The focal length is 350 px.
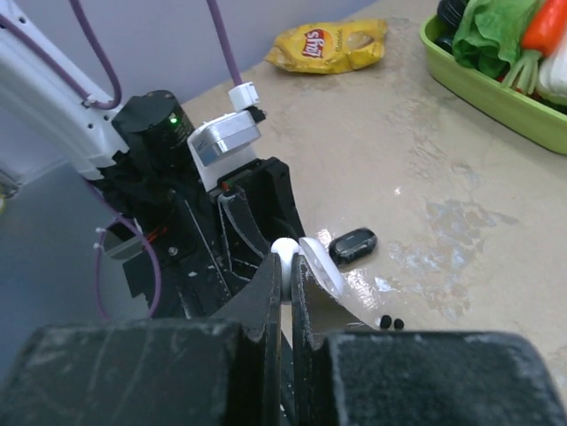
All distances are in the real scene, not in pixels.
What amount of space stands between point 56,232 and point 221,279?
336 millimetres

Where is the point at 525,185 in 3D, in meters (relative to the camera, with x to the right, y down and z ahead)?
(0.327, -0.046, 0.479)

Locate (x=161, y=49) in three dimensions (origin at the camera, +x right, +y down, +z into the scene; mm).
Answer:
(-250, -327, 669)

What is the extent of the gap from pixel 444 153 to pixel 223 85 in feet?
1.52

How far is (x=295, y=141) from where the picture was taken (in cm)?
60.9

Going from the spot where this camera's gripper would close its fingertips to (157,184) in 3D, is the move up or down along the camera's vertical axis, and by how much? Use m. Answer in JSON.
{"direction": "up", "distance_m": 0.056}

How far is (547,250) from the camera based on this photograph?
0.43 m

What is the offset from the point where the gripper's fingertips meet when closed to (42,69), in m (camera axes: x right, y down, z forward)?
(-0.226, -0.154, 0.165)

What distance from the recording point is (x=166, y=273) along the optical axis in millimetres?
513

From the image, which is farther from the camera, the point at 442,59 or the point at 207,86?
the point at 207,86

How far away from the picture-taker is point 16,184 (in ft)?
2.26

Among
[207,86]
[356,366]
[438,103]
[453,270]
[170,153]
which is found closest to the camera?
[356,366]

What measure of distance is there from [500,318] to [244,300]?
412 mm

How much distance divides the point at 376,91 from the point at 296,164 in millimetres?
209

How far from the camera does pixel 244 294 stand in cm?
9.7

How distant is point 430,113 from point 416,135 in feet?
0.18

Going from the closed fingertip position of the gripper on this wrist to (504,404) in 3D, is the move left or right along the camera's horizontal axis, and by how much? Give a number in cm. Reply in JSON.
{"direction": "right", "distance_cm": 2.0}

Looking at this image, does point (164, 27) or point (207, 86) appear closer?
point (164, 27)

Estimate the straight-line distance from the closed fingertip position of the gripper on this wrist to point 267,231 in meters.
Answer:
0.20

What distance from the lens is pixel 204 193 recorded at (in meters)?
0.34

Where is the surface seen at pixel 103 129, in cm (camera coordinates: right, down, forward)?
(-19.3, -9.2, 35.7)

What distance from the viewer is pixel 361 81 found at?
0.66 metres

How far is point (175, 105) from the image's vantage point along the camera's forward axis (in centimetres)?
31.1

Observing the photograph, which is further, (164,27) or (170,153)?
(164,27)

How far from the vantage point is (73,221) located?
0.61 metres

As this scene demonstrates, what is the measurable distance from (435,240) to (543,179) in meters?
0.18

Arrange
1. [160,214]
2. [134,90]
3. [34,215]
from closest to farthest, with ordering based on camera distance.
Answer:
[160,214]
[34,215]
[134,90]
